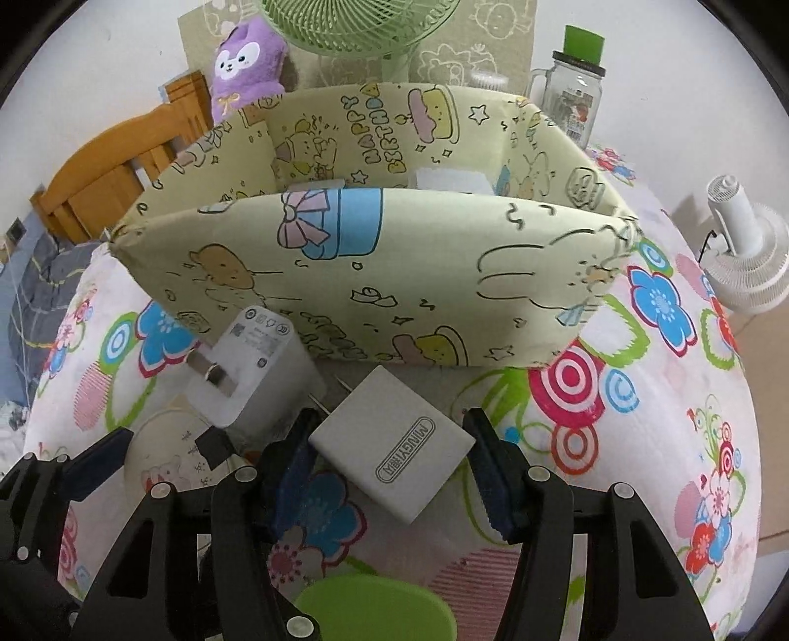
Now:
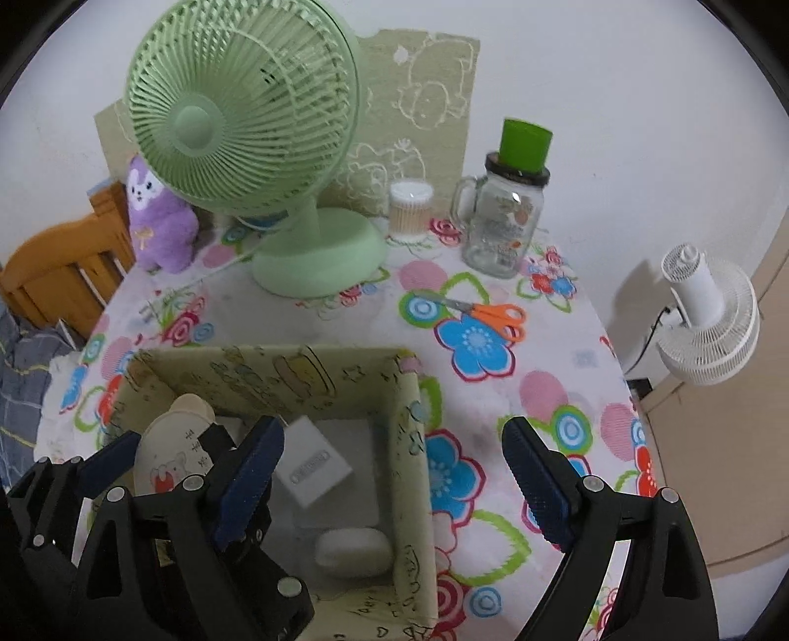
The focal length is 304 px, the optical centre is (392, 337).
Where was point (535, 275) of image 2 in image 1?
[598, 158]
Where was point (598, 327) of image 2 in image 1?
[658, 202]
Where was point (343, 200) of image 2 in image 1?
hidden
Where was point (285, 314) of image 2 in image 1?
hidden
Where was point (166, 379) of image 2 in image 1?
[273, 132]
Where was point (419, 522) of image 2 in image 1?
[577, 152]
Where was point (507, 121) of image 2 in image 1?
[568, 27]
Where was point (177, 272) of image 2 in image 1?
hidden
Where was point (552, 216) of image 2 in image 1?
[607, 129]
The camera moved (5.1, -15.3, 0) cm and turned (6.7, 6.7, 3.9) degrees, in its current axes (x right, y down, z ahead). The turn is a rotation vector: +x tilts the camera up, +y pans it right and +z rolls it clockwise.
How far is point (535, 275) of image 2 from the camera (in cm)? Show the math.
Match in image 1: (598, 158)
Lens distortion: too large to triangulate
Depth ≈ 36.2 cm
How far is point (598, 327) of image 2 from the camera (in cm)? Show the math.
Match in image 1: (658, 202)
Lens distortion: too large to triangulate
Depth ≈ 31.2 cm
